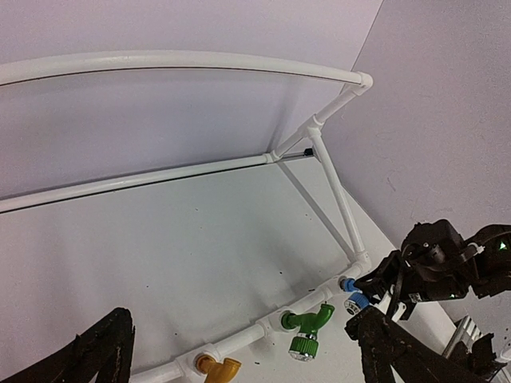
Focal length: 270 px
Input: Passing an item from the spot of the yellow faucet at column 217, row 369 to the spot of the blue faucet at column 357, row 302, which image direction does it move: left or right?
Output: right
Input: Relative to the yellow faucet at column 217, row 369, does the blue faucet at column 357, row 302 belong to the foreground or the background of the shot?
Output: the background
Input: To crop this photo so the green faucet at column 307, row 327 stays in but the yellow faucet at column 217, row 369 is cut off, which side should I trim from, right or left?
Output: left
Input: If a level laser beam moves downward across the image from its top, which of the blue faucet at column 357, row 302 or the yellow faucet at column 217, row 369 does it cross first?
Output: the blue faucet
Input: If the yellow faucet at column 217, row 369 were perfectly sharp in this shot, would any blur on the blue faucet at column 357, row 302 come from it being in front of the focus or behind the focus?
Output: behind the focus
